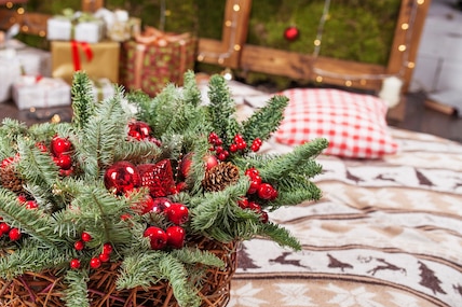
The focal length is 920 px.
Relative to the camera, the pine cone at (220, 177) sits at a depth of 130.2 centimeters.
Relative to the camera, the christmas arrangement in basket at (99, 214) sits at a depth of 117.4 centimeters.
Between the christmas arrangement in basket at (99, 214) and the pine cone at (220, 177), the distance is 21.7 centimeters.
